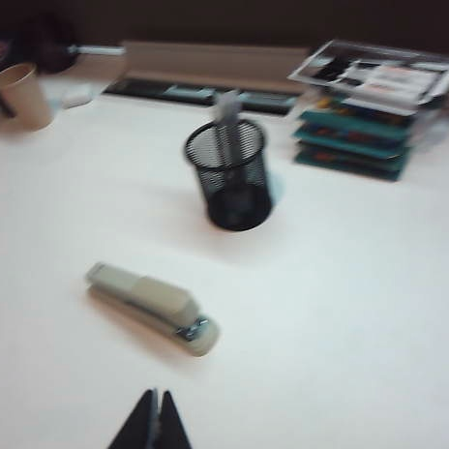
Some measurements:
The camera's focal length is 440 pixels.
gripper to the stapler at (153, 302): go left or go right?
Left
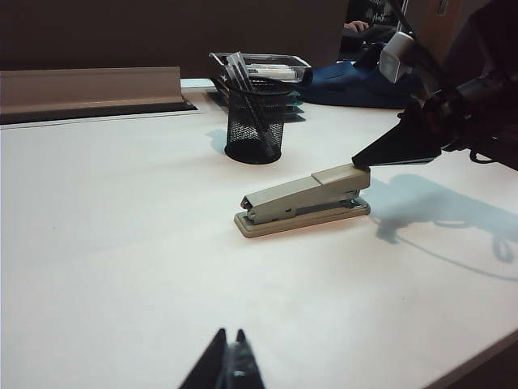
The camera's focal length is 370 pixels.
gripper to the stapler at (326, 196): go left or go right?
Right
